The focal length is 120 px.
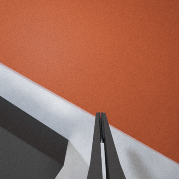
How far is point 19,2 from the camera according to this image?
39.19 inches

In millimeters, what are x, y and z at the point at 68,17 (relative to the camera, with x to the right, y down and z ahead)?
(-183, -636, 1034)

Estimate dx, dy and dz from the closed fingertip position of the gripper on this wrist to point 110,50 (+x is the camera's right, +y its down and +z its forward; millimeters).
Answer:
(175, -395, 917)

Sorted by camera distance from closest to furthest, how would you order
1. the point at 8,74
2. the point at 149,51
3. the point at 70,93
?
1. the point at 8,74
2. the point at 70,93
3. the point at 149,51

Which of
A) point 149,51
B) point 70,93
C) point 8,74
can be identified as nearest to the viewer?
point 8,74

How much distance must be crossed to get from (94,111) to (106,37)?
2.245 feet

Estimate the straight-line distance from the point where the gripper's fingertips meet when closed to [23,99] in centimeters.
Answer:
13.9

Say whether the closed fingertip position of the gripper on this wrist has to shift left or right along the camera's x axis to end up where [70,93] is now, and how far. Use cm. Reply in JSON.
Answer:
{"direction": "left", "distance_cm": 18.3}

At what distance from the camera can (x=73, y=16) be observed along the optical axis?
3.406ft

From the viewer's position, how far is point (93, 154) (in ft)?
0.33

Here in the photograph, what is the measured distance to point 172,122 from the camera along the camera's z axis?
44.28 inches

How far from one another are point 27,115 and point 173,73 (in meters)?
1.32

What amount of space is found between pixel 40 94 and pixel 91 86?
853mm

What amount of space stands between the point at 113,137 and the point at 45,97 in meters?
0.14

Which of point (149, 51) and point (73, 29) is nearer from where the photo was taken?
point (73, 29)

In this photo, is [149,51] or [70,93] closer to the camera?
[70,93]

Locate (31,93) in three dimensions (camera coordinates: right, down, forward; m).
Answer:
(-0.102, 0.007, 0.204)

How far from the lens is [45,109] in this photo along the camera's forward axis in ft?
0.68

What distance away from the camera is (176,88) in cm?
113.0

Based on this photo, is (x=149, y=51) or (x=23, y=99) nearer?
(x=23, y=99)

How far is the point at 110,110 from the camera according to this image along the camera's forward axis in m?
1.07

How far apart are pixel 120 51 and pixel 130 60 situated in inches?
5.31

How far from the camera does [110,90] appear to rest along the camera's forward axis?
3.504 feet

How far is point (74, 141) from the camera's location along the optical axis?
21.1cm

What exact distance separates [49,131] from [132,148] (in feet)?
0.51

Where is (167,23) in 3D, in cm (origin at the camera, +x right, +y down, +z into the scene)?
(74.6, -63.8, 112.3)
